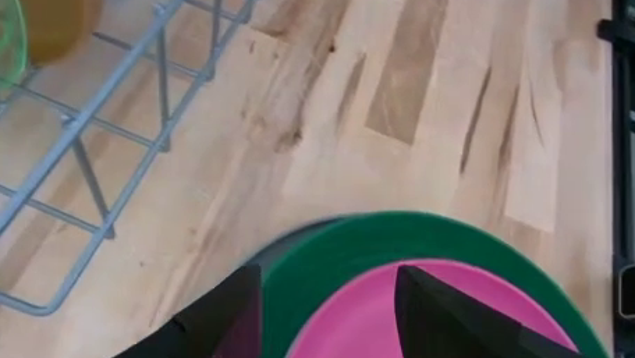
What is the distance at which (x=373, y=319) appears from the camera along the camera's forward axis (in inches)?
10.53

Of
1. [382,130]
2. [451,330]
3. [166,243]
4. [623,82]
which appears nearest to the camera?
[451,330]

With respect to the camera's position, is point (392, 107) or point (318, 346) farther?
point (392, 107)

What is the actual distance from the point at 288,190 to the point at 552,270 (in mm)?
215

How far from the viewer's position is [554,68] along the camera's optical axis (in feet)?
1.59

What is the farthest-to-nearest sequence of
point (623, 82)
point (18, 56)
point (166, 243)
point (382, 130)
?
point (623, 82) → point (382, 130) → point (166, 243) → point (18, 56)

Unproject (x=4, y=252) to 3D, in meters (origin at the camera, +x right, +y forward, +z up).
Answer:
(-0.197, 0.263, -0.046)

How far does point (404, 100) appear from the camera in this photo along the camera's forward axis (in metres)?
0.41

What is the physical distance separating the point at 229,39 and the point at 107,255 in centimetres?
21.1

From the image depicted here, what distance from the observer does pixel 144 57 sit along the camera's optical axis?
363mm

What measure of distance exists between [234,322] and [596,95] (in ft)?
1.68

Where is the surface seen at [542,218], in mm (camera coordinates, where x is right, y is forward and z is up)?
(183, 387, -33)

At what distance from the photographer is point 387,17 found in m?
0.46

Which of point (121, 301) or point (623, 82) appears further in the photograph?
point (623, 82)

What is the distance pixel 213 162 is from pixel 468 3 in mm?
339

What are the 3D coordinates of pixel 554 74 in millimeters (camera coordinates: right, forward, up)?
(236, 482, 104)

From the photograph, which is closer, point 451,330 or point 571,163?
point 451,330

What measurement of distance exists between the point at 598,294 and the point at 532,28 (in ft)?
0.94

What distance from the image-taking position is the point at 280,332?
248mm

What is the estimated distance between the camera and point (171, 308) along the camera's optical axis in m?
0.27

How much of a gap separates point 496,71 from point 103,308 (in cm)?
40.7

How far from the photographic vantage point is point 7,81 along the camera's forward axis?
0.24m

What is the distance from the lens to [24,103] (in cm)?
31.6
